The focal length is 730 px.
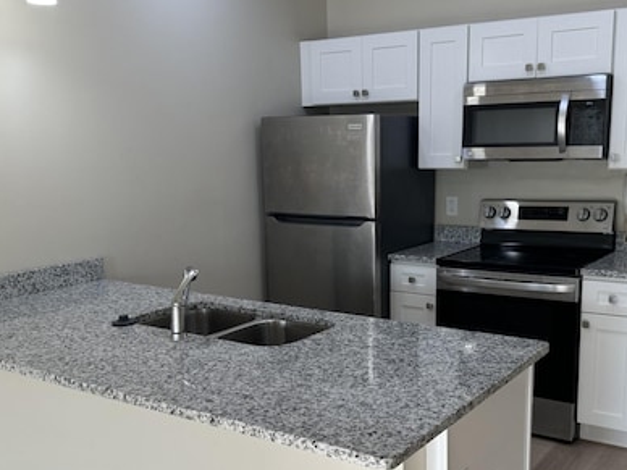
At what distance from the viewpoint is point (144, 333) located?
7.69ft

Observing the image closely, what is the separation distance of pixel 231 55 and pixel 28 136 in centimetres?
131

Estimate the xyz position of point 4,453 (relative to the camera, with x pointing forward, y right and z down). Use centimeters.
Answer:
(270, -113, 80)

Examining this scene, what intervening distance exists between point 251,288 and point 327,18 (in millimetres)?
1774

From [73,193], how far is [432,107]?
187 cm

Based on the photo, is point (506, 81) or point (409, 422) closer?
point (409, 422)

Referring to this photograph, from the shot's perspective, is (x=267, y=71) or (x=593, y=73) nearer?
(x=593, y=73)

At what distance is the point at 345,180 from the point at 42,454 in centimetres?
200

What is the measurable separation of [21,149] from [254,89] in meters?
1.47

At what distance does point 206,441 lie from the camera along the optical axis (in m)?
2.01

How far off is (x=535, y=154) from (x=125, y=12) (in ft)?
6.60

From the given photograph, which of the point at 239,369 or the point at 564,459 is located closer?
the point at 239,369

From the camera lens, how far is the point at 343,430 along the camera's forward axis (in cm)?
151

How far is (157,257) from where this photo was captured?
3.60m

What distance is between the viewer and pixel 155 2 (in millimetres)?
3532

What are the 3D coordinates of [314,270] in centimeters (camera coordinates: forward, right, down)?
(402, 1, 20)

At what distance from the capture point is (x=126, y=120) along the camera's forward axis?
343 cm

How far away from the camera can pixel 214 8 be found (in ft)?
12.7

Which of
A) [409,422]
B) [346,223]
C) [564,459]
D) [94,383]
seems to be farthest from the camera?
[346,223]

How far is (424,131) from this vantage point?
398 cm

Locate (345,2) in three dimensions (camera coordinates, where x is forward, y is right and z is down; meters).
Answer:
(4.62, 0.20, -1.42)

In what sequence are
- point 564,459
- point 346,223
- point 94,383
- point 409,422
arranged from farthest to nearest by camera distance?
point 346,223
point 564,459
point 94,383
point 409,422

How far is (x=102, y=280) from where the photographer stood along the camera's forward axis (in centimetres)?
330
